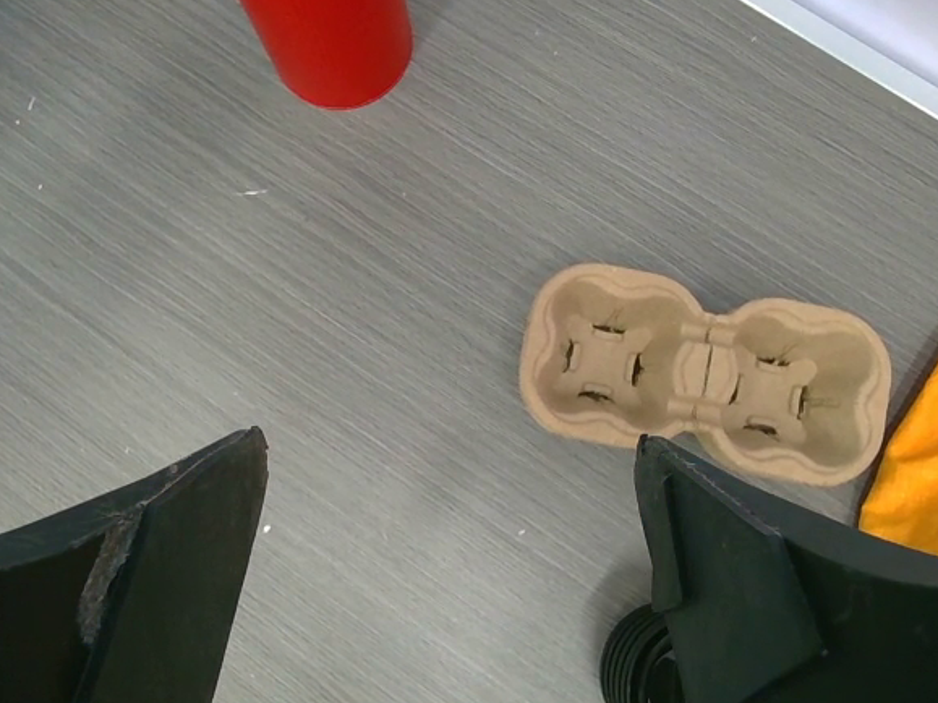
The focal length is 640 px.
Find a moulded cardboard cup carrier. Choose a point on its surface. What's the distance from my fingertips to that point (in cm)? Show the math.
Where the fingertips would meet: pixel (447, 450), depth ≈ 14.9 cm
Moulded cardboard cup carrier: pixel (700, 376), depth ≈ 37.0 cm
Ahead = object depth − fingertip depth = 37.0 − 14.9 = 22.1 cm
Right of the fingertips ≈ 14.4 cm
Down from the fingertips ≈ -1.6 cm
Straight-line distance = √(ahead² + right² + down²) = √(22.1² + 14.4² + (-1.6)²) = 26.4 cm
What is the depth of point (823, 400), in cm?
39.3
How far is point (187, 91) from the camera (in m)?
0.473
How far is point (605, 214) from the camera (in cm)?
45.1
